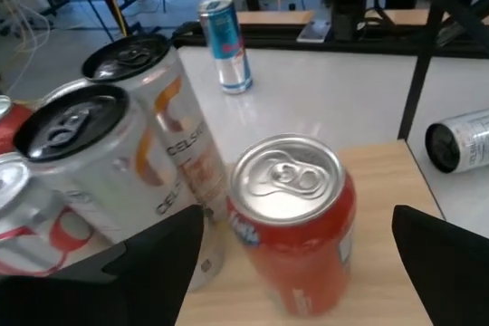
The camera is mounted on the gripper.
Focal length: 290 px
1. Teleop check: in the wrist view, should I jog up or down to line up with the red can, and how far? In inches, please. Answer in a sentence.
The gripper's vertical error to the red can, expressed in its own frame, is 0.3 inches down.
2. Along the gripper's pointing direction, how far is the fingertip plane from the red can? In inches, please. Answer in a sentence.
The forward offset of the red can from the gripper's fingertips along the gripper's pointing direction is 0.3 inches.
